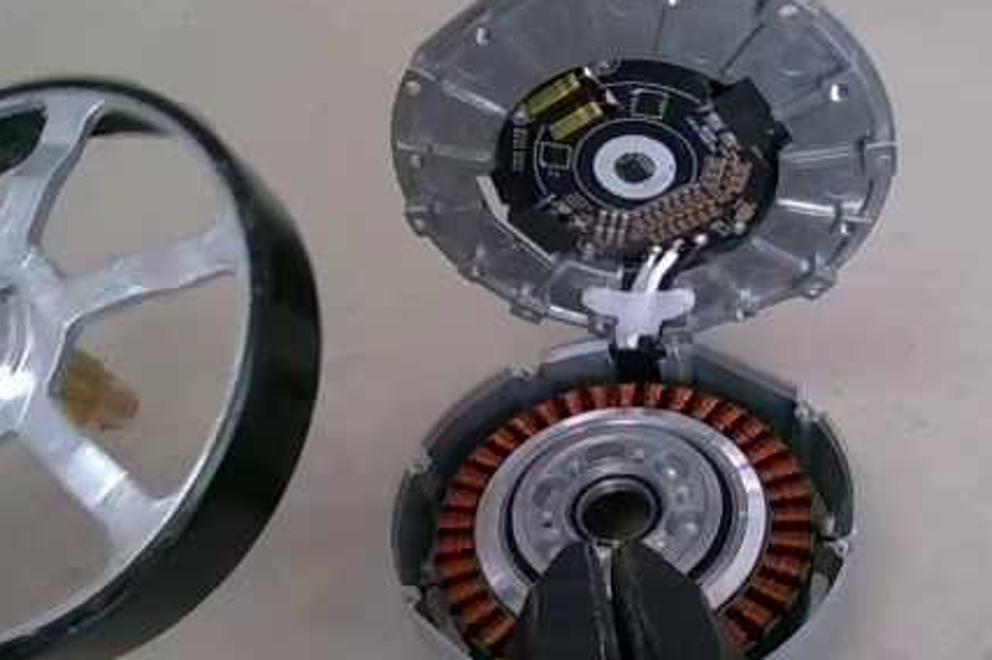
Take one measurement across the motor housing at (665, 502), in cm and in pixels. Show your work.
True size ~ 8.9 cm
Endpoints: (393, 507), (850, 499)
Size in pixels = sqrt((850 - 393)**2 + (507 - 499)**2) = 457 px
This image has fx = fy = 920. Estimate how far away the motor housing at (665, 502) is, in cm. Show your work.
Distance from the camera = focal length * true size / size in pixels = 920 * 8.9 / 457 = 17.9 cm
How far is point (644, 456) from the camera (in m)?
0.186
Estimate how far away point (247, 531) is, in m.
0.104
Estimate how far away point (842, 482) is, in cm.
17.1
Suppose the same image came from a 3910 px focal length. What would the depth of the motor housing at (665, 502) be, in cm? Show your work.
Distance from the camera = focal length * true size / size in pixels = 3910 * 8.9 / 457 = 76.1 cm
